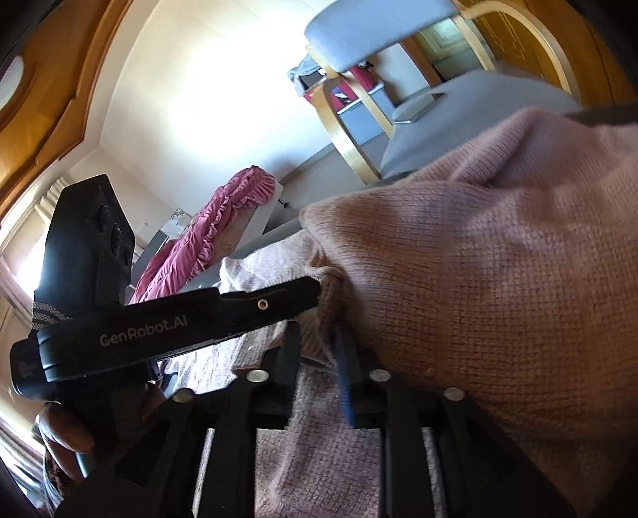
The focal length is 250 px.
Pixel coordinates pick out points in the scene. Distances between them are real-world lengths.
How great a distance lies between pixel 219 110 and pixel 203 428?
2.775m

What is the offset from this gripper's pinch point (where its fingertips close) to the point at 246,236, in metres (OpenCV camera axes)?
(-0.478, -0.242, 1.512)

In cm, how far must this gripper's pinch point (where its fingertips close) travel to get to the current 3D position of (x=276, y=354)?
3.9

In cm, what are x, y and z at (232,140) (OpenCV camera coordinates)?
(-91.5, -137.2, 233.3)

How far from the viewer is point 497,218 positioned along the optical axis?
0.308 feet

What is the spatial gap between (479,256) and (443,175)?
0.061m

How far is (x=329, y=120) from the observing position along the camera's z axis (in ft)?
1.385

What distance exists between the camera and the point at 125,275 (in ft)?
0.493

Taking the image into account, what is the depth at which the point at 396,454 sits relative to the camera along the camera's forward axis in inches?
1.79

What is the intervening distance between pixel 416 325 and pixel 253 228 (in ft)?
5.647

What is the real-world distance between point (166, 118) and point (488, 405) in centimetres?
326.0

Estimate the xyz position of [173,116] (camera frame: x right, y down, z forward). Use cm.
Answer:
(-163.2, -172.1, 209.0)

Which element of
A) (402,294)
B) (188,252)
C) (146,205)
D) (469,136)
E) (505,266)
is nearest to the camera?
(505,266)

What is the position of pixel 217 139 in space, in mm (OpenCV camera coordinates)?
(-1095, -1415, 2323)

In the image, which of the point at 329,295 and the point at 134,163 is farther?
the point at 134,163

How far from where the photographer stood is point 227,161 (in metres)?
2.552

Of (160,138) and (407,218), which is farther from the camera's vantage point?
(160,138)

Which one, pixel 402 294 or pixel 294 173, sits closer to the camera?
pixel 402 294

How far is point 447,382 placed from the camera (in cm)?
7.9

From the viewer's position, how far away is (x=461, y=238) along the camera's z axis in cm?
10.6

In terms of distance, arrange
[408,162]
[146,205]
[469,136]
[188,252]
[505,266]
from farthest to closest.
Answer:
[146,205], [188,252], [408,162], [469,136], [505,266]

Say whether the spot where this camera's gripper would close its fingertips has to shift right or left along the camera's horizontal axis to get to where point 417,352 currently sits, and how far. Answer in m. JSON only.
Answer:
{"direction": "right", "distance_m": 0.041}

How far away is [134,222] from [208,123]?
1.722m

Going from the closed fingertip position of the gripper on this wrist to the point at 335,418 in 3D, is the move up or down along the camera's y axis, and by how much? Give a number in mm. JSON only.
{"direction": "down", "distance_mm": 39}

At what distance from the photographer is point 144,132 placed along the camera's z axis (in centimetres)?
223.0

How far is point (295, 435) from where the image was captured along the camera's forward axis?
111 mm

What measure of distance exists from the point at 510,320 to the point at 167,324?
136 millimetres
